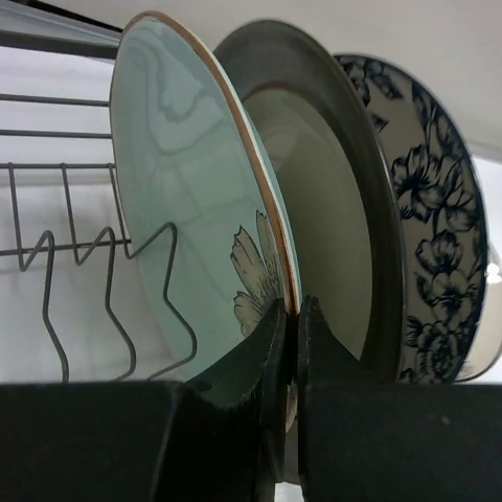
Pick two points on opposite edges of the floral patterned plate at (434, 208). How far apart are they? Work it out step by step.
Real size ≈ 14.5 cm
Opposite edges: (396, 67), (457, 374)
Size in pixels = sqrt((457 - 396)^2 + (374 - 67)^2) = 313 px
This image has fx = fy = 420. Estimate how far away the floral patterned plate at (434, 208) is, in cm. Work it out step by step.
Depth = focal length * real size / size in pixels = 420 * 14.5 / 313 = 19.5 cm
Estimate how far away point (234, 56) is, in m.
0.21
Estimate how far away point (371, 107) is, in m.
0.21
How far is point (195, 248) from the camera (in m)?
0.21
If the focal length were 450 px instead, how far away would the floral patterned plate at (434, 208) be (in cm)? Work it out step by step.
Depth = focal length * real size / size in pixels = 450 * 14.5 / 313 = 20.8 cm
